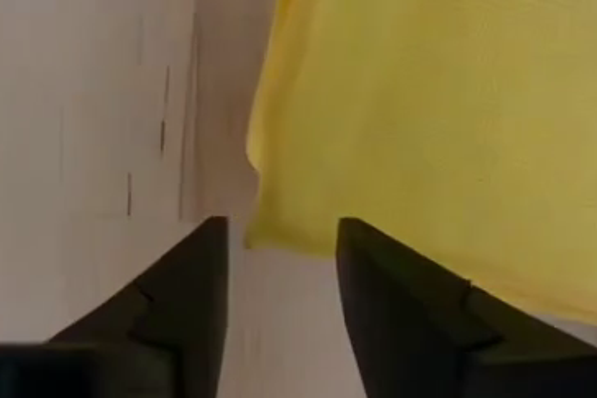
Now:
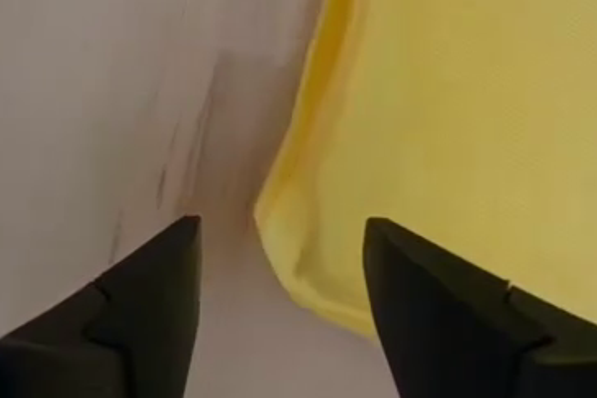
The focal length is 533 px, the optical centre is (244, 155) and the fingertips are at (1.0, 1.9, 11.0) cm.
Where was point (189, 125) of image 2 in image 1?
[180, 67]
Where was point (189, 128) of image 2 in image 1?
[180, 71]
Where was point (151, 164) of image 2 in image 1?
[151, 117]
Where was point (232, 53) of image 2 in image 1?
out of view
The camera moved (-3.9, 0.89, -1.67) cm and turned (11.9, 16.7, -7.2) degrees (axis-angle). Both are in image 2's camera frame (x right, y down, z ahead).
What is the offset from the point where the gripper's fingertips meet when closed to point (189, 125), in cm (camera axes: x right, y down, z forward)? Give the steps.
In image 1: (180, 67)
Lens distortion: small
Without the rotation = (180, 67) rotated by (-11.9, -16.7, 7.2) degrees = (19, 158)
Parallax in x = 19 - 189 = -170 px
Pixels from centre = 19 - 244 = -225 px
Depth = (focal length * move right - pixels from centre * move ahead) / parallax = (533 * (-3.9) - (-225) * (-1.67)) / (-170) = (-2078.7 - 375.75) / (-170) = -2454.45 / (-170) = 14.4 cm
Right of the camera = (x - centre x) * depth / focal length = (189 - 244) * 14.4 / 533 = -1.5 cm
Down from the camera = (y - centre y) * depth / focal length = (125 - 155) * 14.4 / 533 = -0.8 cm
Offset = (right, down, depth) - fingertips = (-1.5, -0.8, 14.4) - (1.0, 1.9, 11.0) = (-2.5, -2.7, 3.4) cm
Is that point where the fingertips would close? no
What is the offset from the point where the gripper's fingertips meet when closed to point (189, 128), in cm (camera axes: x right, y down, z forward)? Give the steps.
In image 1: (180, 71)
Lens distortion: small
Without the rotation = (180, 71) rotated by (-11.9, -16.7, 7.2) degrees = (19, 163)
Parallax in x = 19 - 189 = -170 px
Pixels from centre = 19 - 244 = -225 px
Depth = (focal length * move right - pixels from centre * move ahead) / parallax = (533 * (-3.9) - (-225) * (-1.67)) / (-170) = (-2078.7 - 375.75) / (-170) = -2454.45 / (-170) = 14.4 cm
Right of the camera = (x - centre x) * depth / focal length = (189 - 244) * 14.4 / 533 = -1.5 cm
Down from the camera = (y - centre y) * depth / focal length = (128 - 155) * 14.4 / 533 = -0.7 cm
Offset = (right, down, depth) - fingertips = (-1.5, -0.7, 14.4) - (1.0, 1.9, 11.0) = (-2.5, -2.6, 3.4) cm
Is that point where the fingertips would close? no
